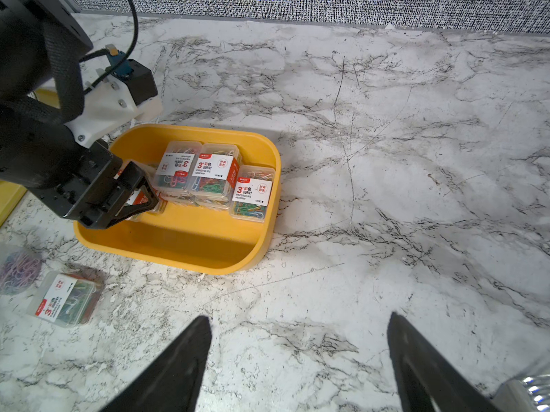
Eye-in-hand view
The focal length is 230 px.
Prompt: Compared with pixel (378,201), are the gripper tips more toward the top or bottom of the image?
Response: bottom

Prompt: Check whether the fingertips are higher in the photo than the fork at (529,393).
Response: yes

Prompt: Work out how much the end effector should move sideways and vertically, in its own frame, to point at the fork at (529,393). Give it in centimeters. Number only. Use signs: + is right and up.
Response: (22, -16)

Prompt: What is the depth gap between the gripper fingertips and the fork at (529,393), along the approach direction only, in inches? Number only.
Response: 2

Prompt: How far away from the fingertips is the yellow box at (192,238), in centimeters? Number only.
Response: 27

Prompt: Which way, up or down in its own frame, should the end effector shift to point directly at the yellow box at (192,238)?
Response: down

